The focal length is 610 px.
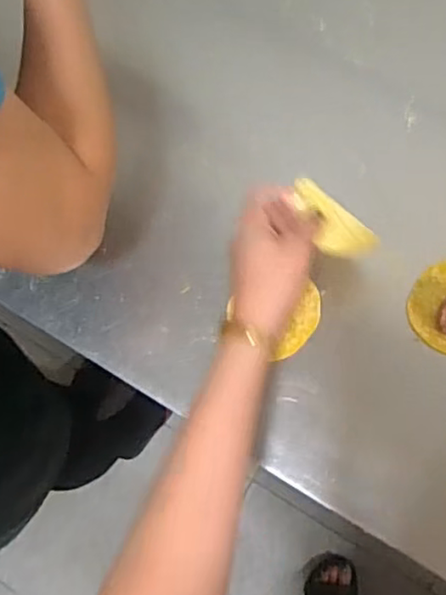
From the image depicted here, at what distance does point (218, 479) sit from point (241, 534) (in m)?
0.936

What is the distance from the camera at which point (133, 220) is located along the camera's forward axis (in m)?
0.589

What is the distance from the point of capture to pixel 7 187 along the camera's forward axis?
1.199ft

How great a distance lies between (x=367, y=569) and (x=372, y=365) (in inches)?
32.86

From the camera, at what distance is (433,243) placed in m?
0.551

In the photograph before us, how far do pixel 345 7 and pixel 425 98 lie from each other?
136 mm

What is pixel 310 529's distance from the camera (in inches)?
49.15

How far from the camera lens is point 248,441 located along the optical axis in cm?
40.8

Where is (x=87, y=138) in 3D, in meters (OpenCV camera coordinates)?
(-0.091, -0.110, 0.424)

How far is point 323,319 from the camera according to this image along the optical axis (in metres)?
0.541

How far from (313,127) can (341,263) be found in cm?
14.8

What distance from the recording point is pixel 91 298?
1.890 ft

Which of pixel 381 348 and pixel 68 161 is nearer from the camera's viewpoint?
pixel 68 161

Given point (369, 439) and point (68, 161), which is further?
point (369, 439)

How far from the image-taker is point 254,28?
63.0cm

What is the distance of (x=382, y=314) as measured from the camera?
20.97 inches

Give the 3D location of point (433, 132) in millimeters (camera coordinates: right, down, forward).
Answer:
(212, -166, 577)

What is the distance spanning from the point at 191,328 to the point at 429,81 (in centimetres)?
34.3

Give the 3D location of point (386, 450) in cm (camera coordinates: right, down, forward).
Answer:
(13.8, 12.7, 51.4)

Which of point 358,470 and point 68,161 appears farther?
point 358,470

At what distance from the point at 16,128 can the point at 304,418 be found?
0.320 meters
